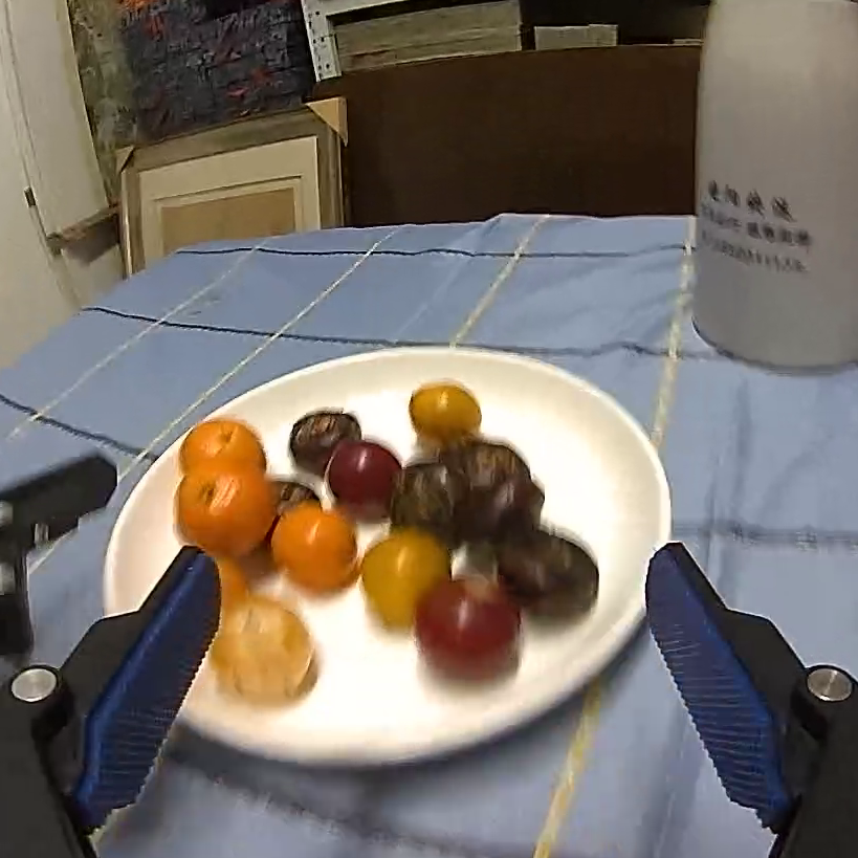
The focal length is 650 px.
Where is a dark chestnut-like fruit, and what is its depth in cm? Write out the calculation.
Position in the image: (317, 432)
Edges: (295, 462), (345, 413)
Size in the image = √((345 − 295)² + (462 − 413)²) = 70 px
Physical size ≈ 3.8 cm
Depth = focal length × physical size ÷ size in the image = 650 × 3.8 ÷ 70 = 35.3 cm
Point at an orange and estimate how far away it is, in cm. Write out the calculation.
Position in the image: (312, 546)
Edges: (314, 503), (314, 591)
Size in the image = 591 − 503 = 88 px
Physical size ≈ 3.8 cm
Depth = focal length × physical size ÷ size in the image = 650 × 3.8 ÷ 88 = 28.1 cm
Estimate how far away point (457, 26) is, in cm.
111.7
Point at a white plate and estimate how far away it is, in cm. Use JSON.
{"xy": [376, 706], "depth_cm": 21.9}
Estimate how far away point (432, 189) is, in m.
1.235
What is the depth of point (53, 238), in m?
1.340
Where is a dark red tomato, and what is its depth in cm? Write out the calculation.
Position in the image: (463, 621)
Edges: (415, 629), (520, 629)
Size in the image = 520 − 415 = 105 px
Physical size ≈ 3.7 cm
Depth = focal length × physical size ÷ size in the image = 650 × 3.7 ÷ 105 = 22.9 cm
